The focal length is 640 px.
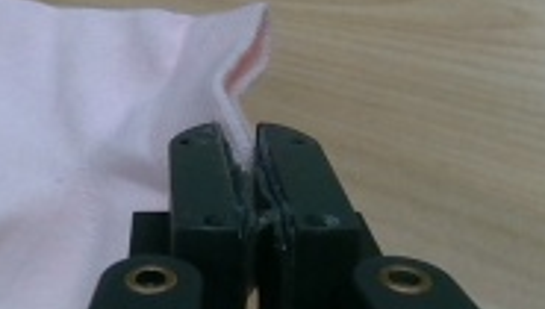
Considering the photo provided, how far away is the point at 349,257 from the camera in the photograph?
7.6cm

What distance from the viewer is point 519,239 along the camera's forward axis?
0.549ft

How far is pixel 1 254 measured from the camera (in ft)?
0.458

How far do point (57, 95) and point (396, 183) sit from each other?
9.2 cm

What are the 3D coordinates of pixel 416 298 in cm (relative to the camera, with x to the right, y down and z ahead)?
(1.5, 1.5, 7.0)

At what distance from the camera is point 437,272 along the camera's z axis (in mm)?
75

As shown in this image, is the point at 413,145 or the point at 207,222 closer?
the point at 207,222

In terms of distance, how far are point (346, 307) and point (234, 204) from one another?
1.8 cm

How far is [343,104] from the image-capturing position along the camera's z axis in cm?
19.5

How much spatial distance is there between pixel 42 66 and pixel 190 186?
0.095 meters

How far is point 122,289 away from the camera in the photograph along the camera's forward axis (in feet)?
0.216

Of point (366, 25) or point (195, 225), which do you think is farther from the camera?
point (366, 25)

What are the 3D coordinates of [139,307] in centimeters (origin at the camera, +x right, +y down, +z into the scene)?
(-1.3, 1.5, 6.4)

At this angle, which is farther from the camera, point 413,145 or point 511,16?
point 511,16

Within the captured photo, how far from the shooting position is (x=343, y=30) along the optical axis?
211 millimetres

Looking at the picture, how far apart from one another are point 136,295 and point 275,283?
2.1 cm

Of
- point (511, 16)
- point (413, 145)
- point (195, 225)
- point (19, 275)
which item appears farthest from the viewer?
point (511, 16)

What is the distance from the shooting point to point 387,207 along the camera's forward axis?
0.574 feet

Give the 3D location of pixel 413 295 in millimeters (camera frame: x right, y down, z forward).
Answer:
(15, 15, 70)

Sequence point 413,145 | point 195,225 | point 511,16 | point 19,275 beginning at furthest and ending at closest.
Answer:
point 511,16
point 413,145
point 19,275
point 195,225

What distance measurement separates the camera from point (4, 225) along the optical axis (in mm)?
139

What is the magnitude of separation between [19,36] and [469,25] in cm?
13.5
